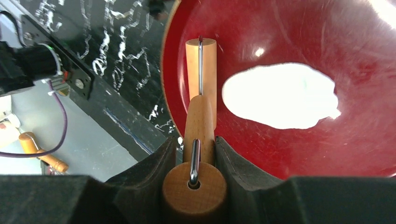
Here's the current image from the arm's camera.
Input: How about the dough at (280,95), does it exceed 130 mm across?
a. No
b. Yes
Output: a
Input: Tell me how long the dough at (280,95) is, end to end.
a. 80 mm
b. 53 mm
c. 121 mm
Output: c
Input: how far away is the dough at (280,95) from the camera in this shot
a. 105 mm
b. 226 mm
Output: b
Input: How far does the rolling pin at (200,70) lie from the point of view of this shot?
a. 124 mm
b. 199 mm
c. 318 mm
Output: b
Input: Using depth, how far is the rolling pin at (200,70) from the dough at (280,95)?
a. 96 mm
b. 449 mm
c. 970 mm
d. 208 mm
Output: a
